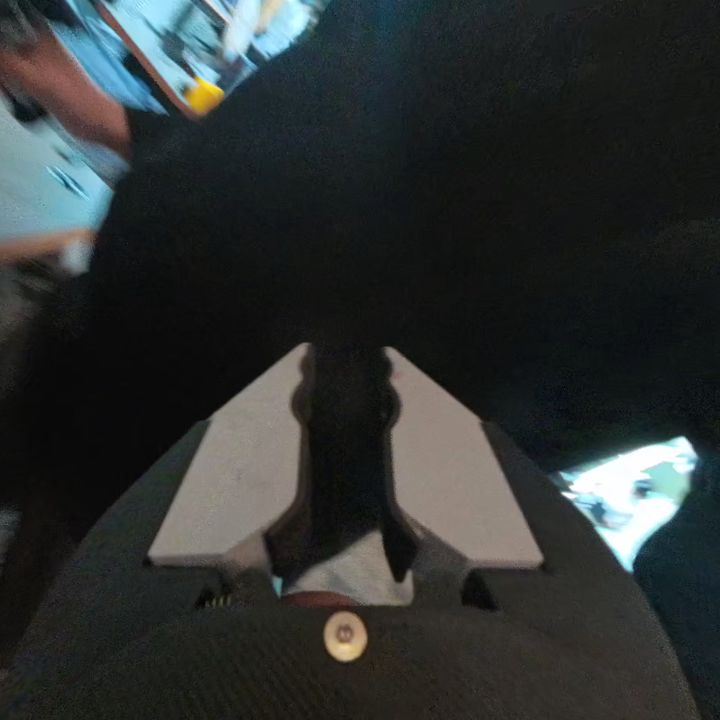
camera distance: pixel x=25, y=411 less than pixel x=716, y=695? (Y/N) -> N
How far is pixel x=11, y=188 to pixel x=486, y=295 in metres? -> 0.561 meters
Depth to pixel x=664, y=309, please. (in metres) -> 0.169 meters
Which has the lower depth value, pixel x=11, y=188 or pixel x=126, y=312? -> pixel x=126, y=312
